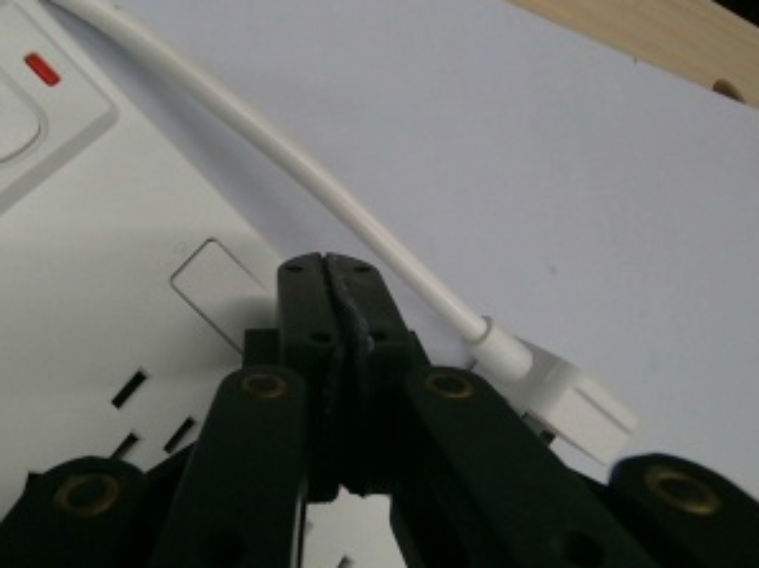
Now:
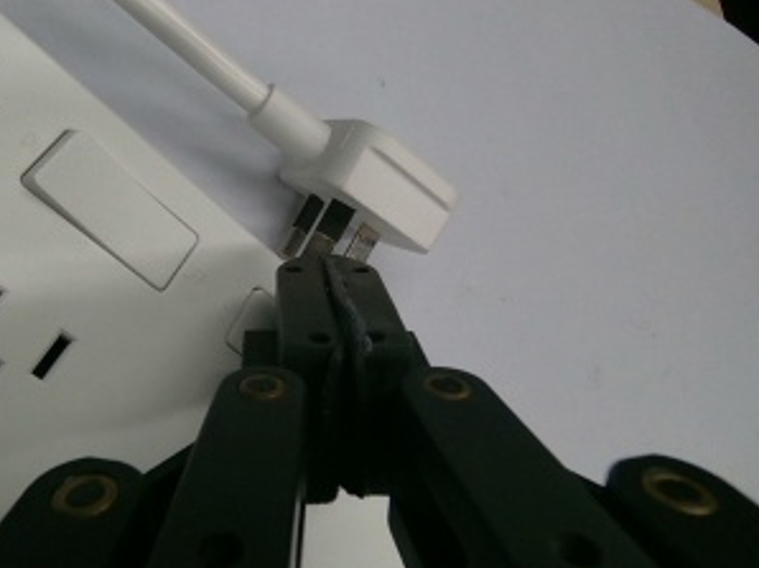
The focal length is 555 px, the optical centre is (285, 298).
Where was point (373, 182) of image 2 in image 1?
[570, 413]
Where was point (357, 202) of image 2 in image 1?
[551, 425]
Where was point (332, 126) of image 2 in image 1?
[534, 353]
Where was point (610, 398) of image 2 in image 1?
out of view
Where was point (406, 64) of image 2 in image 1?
[572, 250]
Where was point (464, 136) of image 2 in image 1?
[619, 314]
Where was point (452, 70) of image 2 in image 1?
[611, 249]
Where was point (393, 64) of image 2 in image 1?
[562, 252]
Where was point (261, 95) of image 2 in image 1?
[480, 329]
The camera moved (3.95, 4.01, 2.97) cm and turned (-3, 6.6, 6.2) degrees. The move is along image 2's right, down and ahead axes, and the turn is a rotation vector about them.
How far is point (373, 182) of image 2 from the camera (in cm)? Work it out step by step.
In image 1: (570, 413)
Lens distortion: small
Corrected for the turn = (570, 413) rotated by (3, -6.6, -6.2) degrees = (500, 352)
Disparity in y = 352 − 182 = 170 px
Pixels from centre = 352 − 298 = 54 px
Depth = (focal length × move down − pixels from centre × move ahead) / disparity = (555 × 4.01 − 54 × 2.97) / 170 = (2225.55 − 160.38) / 170 = 2065.17 / 170 = 12.1 cm
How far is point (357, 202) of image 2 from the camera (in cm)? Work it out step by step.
In image 1: (551, 425)
Lens distortion: small
Corrected for the turn = (551, 425) rotated by (3, -6.6, -6.2) degrees = (484, 365)
Disparity in y = 365 − 202 = 163 px
Pixels from centre = 365 − 298 = 67 px
Depth = (focal length × move down − pixels from centre × move ahead) / disparity = (555 × 4.01 − 67 × 2.97) / 163 = (2225.55 − 198.99) / 163 = 2026.56 / 163 = 12.4 cm
